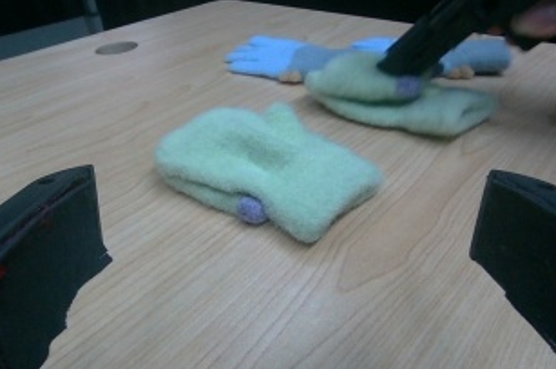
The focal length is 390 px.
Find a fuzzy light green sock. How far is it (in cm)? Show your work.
Location: (350, 85)
Edges: (316, 70), (472, 126)
Size in the image = √((472 - 316)² + (126 - 70)²) = 166 px
True size ≈ 10.6 cm
Depth = focal length × true size / size in the image = 390 × 10.6 / 166 = 24.9 cm
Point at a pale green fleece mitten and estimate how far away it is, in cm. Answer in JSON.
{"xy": [243, 158], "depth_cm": 20.7}
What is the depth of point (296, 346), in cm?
14.0
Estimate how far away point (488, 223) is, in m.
0.085
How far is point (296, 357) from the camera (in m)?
0.137
